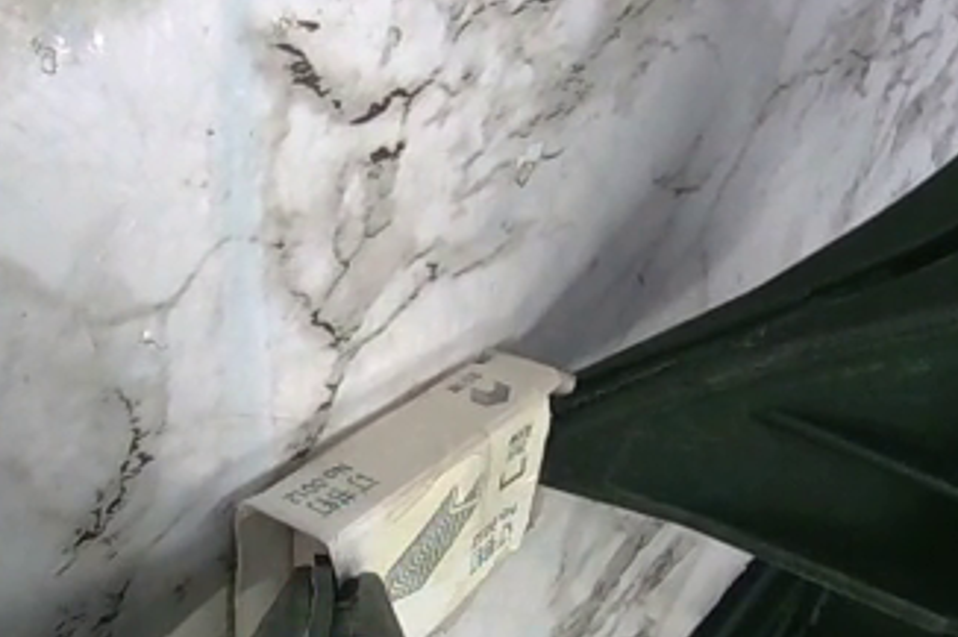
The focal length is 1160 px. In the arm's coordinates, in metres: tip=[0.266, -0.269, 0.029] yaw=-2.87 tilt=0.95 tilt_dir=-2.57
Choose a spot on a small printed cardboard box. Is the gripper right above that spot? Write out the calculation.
Small printed cardboard box: pixel (415, 503)
Spot straight below the gripper: (252, 551)
Offset right in the image: about 0.016 m
Offset up in the image: about 0.005 m
Image right, in the arm's axes = (cos(yaw), sin(yaw)) = (cos(-2.87), sin(-2.87)) = (-0.963, -0.268)
Image up, in the arm's axes = (-sin(yaw), cos(yaw)) = (0.268, -0.963)
Move = offset right * image right + offset up * image up = 0.016 * (-0.963, -0.268) + 0.005 * (0.268, -0.963) = (-0.014, -0.009) m
Target = tip + move = (0.266, -0.269) + (-0.014, -0.009) = (0.252, -0.278) m
Distance to move = sqrt((-0.014)^2 + (-0.009)^2) = 0.017 m
Lined up (within 0.02 m)? 0.017 < 0.02, so yes
